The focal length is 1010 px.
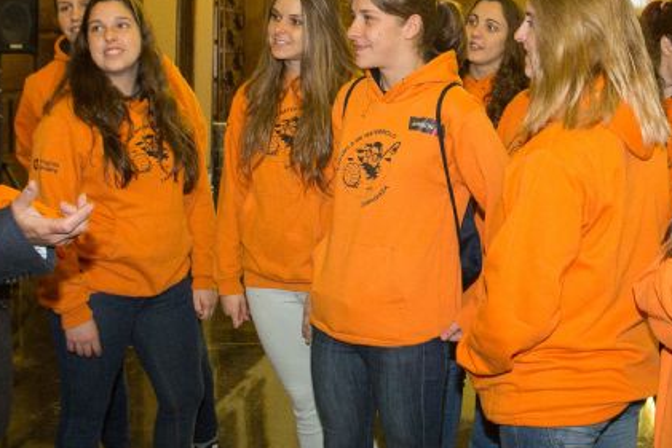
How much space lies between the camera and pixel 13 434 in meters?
4.06

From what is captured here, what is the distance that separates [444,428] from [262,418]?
1807mm

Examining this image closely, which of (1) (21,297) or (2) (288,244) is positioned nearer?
(2) (288,244)

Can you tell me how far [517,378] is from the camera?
79.4 inches

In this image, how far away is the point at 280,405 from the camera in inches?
181

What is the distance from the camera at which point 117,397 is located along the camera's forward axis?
3.54 metres

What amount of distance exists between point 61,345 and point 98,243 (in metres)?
0.32

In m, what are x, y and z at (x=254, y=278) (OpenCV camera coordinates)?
(-0.24, 0.16, 2.98)

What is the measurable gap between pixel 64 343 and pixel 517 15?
2399 mm

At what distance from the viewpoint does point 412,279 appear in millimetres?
2369

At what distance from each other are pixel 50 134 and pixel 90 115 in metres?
0.13

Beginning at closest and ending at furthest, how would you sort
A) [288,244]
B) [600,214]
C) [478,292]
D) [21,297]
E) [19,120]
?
[600,214] → [478,292] → [288,244] → [19,120] → [21,297]

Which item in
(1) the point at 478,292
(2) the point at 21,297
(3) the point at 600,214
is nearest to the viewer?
(3) the point at 600,214

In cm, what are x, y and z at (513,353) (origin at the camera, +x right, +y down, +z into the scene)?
(34, 25, 196)

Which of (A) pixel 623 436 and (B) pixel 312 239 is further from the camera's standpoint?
(B) pixel 312 239

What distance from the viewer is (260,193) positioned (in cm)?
302

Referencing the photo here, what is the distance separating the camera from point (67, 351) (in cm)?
285

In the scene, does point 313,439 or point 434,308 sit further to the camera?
point 313,439

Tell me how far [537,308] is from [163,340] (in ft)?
4.57

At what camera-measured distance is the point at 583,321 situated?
1992 mm

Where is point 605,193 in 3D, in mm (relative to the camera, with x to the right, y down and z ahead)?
(507, -57, 1949)

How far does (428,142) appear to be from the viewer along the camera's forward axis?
2.37 metres

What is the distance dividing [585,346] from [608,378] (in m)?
0.08
